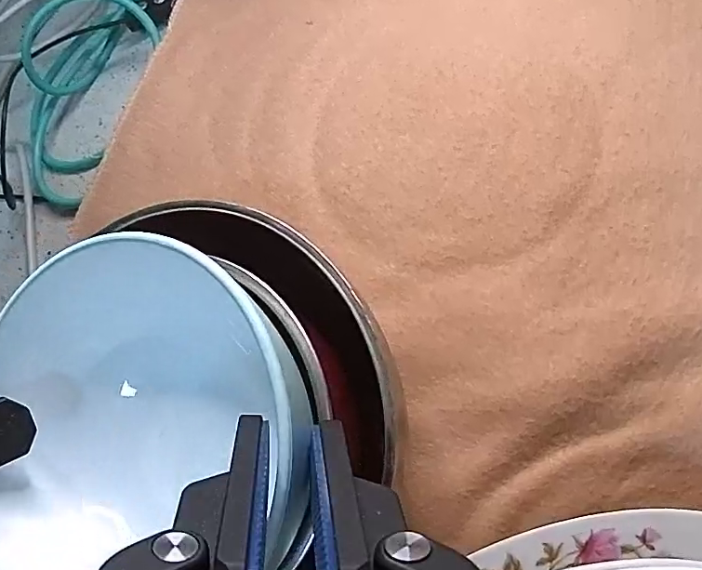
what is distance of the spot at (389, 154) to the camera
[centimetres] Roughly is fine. 23 centimetres
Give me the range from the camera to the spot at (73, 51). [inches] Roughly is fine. 15 inches
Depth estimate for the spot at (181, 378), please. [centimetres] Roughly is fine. 16 centimetres
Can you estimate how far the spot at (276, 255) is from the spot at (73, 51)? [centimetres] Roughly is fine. 34 centimetres
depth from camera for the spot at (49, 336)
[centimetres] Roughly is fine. 15 centimetres
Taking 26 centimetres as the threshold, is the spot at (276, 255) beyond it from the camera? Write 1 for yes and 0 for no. 0
